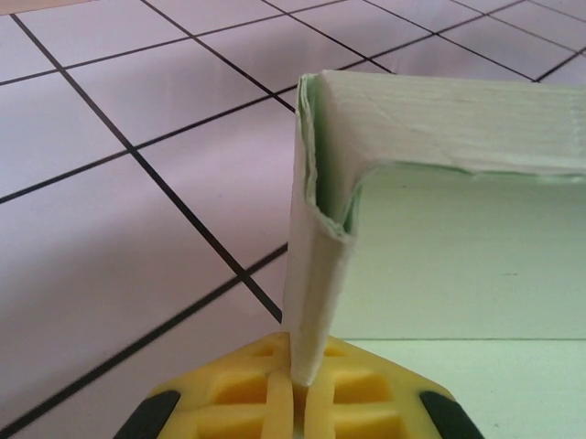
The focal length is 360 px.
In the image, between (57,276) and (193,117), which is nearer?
(57,276)

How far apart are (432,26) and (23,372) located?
40.4 cm

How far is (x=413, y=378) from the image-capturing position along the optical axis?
0.226ft

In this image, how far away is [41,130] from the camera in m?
0.198

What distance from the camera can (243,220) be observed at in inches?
6.75

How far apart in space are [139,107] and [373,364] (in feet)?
0.681

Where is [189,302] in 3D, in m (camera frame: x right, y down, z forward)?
(-0.040, 0.032, 0.142)

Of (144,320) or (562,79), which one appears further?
(562,79)

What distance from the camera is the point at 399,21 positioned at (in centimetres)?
35.1

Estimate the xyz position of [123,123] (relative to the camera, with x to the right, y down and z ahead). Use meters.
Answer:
(-0.097, -0.057, 0.208)

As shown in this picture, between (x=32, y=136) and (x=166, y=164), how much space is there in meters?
0.075

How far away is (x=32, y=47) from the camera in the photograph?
0.252m

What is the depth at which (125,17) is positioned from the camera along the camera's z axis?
0.296m

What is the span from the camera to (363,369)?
0.072 meters

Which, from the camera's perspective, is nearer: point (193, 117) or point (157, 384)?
point (157, 384)

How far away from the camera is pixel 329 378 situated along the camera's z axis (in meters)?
0.069

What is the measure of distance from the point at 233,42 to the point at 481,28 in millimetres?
254
